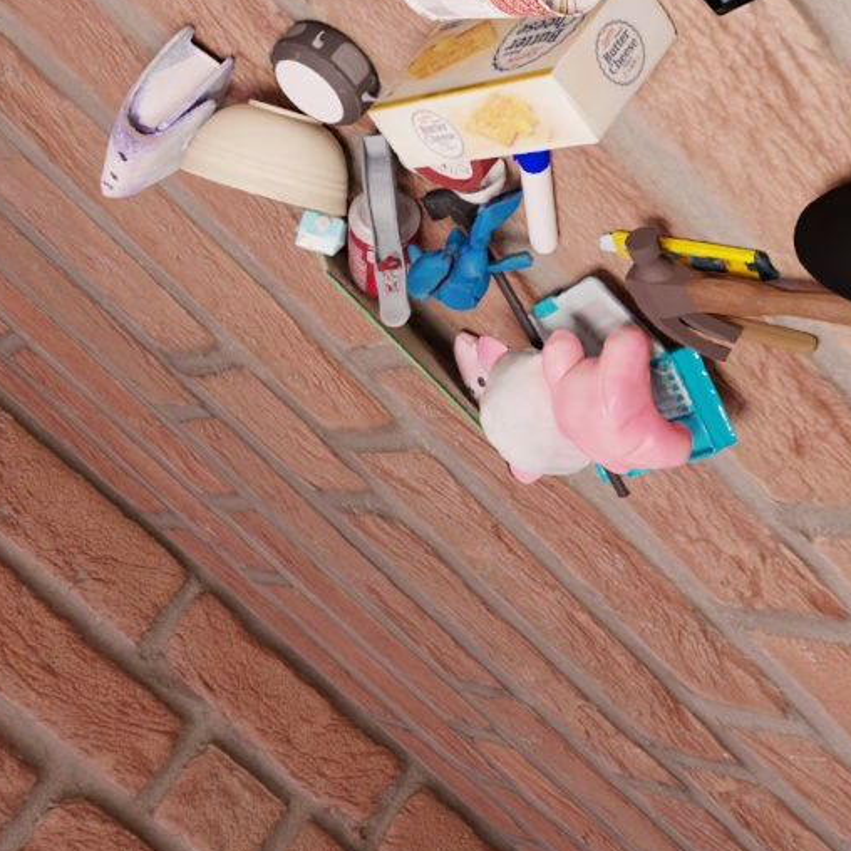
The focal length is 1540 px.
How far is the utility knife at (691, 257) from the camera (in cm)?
116.9
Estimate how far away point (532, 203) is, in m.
1.200
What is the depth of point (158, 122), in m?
1.363
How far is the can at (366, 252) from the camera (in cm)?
139.7
